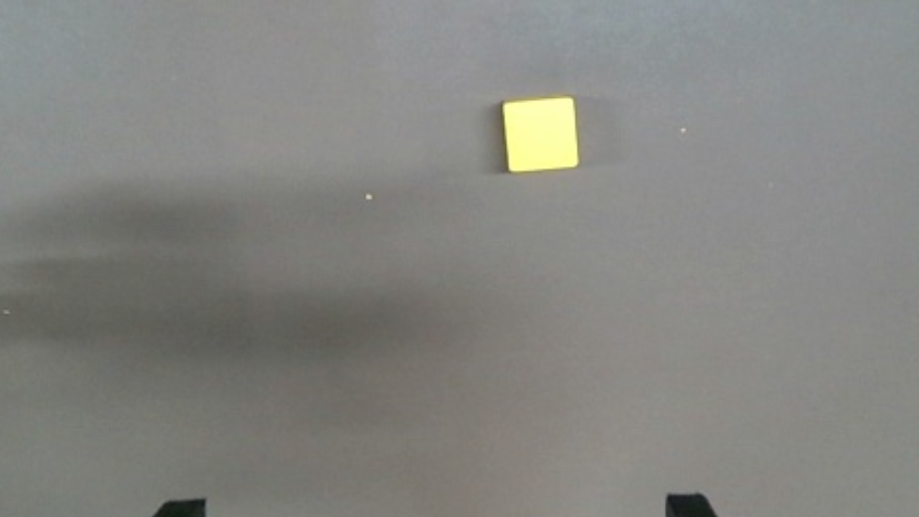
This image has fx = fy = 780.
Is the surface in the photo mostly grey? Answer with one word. Yes
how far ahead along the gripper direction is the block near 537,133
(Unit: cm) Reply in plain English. The remaining forward travel before the fingers are even with the block near 537,133 is 40.2 cm.
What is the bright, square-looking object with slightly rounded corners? It is a yellow block.
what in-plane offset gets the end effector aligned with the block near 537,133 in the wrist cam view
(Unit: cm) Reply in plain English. In the plane at right angles to the fingers, the tool must move to align with the block near 537,133 by 4.9 cm to the right and 8.1 cm up.
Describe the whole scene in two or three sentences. A single yellow block sits on a plain grey surface, a little right of centre in the upper part of the view. Soft dark shadows stretch across the left side, and a few tiny pale specks are scattered about. Two dark tips, likely the gripper's fingers, poke in at the bottom edge.
